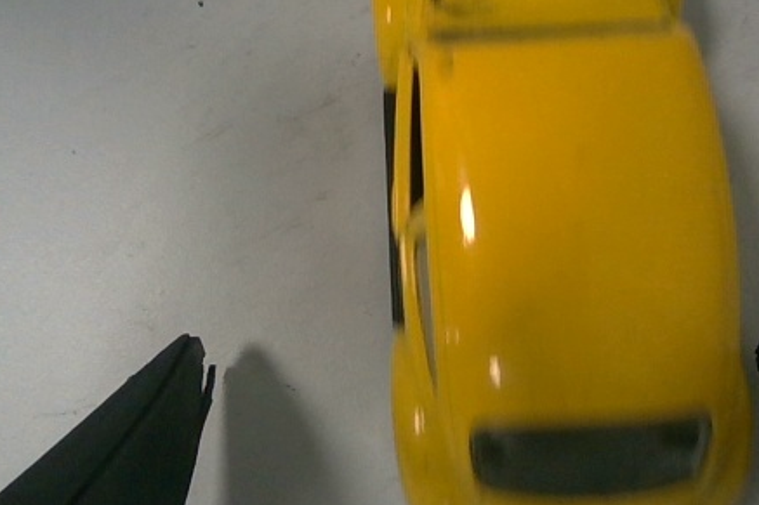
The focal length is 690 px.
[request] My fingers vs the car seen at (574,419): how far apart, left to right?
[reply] Lining my fingers up with the car seen at (574,419) takes a sideways move of 1.1cm right.
